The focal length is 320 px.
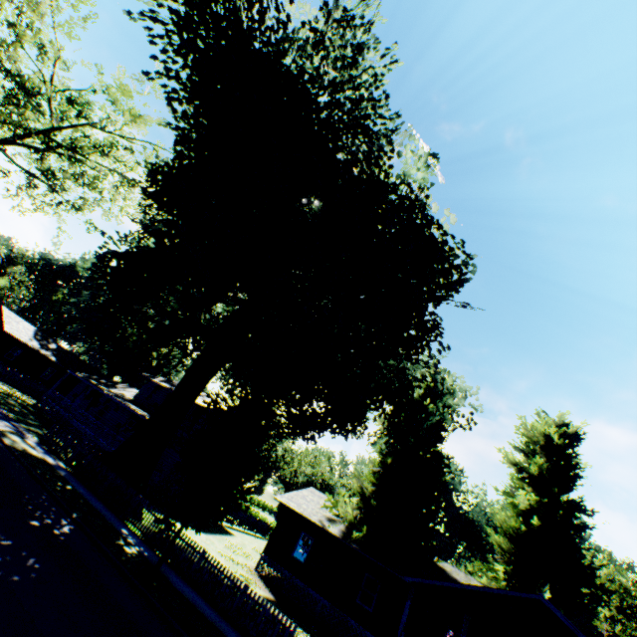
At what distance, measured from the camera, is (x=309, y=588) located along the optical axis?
68.1 feet

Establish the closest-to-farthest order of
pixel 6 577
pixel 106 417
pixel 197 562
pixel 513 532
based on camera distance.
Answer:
1. pixel 6 577
2. pixel 197 562
3. pixel 513 532
4. pixel 106 417

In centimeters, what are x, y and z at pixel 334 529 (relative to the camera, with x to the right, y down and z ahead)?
(114, 1461, 2211)

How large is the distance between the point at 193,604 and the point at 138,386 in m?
70.5

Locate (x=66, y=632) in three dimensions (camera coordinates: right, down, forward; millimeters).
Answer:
(-5681, 7071, 7172)

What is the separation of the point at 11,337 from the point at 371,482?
45.9 meters

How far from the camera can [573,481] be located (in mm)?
29375

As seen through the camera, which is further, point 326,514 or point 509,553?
point 509,553

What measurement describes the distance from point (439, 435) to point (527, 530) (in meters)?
11.2

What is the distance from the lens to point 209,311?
790 inches

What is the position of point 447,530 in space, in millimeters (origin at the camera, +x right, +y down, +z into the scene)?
(29618, 48601, 73188)

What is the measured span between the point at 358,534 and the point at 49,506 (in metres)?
18.6

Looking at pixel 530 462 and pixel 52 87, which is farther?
pixel 530 462

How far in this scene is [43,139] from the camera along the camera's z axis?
22.9 m

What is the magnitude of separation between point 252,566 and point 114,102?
3352cm

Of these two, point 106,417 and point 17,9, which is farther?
point 106,417

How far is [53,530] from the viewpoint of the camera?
11.1 m

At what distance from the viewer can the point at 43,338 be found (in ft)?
147

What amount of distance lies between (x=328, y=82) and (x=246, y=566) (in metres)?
29.6

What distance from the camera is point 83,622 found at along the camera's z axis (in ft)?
25.5

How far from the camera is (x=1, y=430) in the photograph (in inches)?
712

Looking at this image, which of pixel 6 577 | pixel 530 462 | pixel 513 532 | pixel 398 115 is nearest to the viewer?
pixel 6 577

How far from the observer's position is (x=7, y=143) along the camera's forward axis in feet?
73.6
